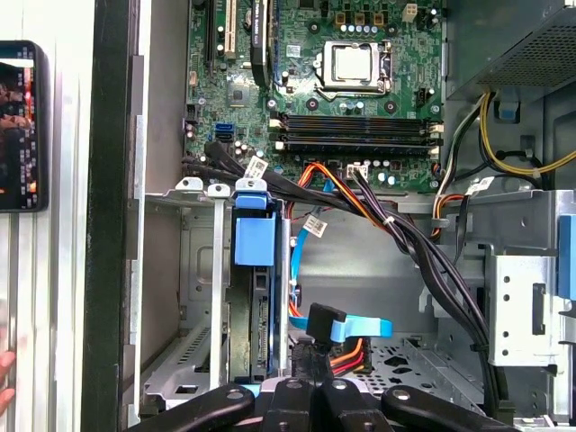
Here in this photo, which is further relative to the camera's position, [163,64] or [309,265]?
[309,265]

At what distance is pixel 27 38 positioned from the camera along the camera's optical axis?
0.35m

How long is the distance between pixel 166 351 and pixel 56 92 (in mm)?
279

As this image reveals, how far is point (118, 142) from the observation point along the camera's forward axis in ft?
0.58

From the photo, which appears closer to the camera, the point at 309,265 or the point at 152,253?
the point at 152,253

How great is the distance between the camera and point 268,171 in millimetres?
268

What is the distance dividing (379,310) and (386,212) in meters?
0.12

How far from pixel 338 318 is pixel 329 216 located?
189 millimetres

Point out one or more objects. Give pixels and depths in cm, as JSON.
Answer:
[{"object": "phone", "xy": [19, 126], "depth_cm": 33.9}, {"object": "disk", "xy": [261, 316], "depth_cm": 20.2}]

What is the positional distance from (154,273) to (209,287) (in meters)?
0.09

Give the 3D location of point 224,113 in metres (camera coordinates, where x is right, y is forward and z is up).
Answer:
(-0.060, 0.336, 0.100)

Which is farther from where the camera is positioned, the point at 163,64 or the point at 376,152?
the point at 376,152

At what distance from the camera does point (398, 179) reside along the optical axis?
1.112 feet

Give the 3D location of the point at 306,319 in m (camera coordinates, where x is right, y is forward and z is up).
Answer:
(0.012, 0.238, -0.066)

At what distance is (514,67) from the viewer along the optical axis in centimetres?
27.9

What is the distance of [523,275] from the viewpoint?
19.3 cm

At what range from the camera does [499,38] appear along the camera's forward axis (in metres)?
0.26

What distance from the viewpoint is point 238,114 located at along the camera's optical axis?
33.6 cm
